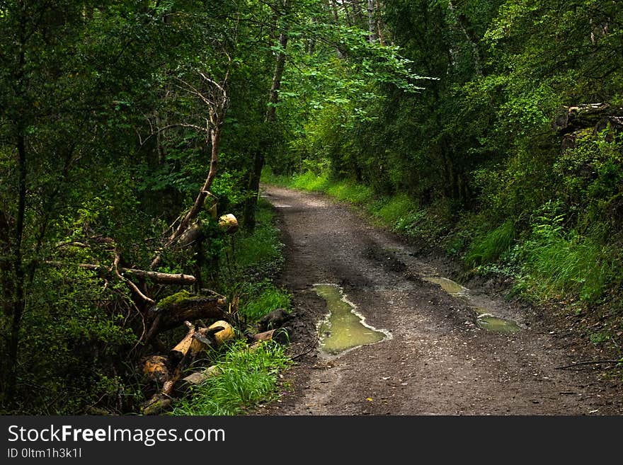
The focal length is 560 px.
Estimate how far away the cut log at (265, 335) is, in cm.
857.0
